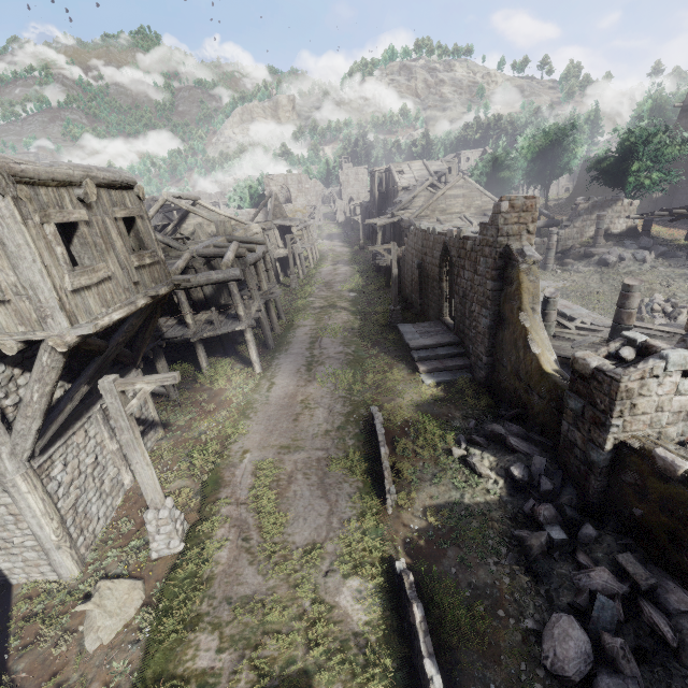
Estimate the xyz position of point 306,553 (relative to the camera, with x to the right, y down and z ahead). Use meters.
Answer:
(-0.87, 4.92, 8.09)

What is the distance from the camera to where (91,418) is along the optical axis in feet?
31.6

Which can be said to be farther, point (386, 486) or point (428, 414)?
point (428, 414)

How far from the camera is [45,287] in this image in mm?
6090

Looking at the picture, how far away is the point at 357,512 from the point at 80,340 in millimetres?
7445

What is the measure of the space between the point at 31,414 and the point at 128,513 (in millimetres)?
4567

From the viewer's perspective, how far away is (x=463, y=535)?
27.6 feet

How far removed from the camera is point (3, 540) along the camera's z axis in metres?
7.88

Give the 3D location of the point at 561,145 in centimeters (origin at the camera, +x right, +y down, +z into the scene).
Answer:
(2225, -2027, 3516)

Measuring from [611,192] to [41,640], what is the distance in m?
51.1

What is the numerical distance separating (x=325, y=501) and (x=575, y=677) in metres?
5.84

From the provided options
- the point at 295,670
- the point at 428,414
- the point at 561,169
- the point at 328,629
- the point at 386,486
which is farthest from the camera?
the point at 561,169

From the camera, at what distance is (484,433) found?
35.5 feet

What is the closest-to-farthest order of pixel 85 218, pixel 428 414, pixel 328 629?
pixel 328 629 < pixel 85 218 < pixel 428 414

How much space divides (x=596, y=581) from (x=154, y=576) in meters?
9.65

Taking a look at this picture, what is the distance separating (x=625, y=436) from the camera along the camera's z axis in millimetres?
7508

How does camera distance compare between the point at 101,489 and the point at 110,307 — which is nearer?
the point at 110,307

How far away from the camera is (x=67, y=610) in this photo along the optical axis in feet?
25.6

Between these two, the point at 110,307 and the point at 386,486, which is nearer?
the point at 110,307

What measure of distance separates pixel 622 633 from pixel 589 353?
17.7 feet

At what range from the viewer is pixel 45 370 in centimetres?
655

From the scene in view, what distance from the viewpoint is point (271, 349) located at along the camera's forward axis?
18.6m

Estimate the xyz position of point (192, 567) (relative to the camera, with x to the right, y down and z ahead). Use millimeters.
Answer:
(-3550, 5243, 8086)
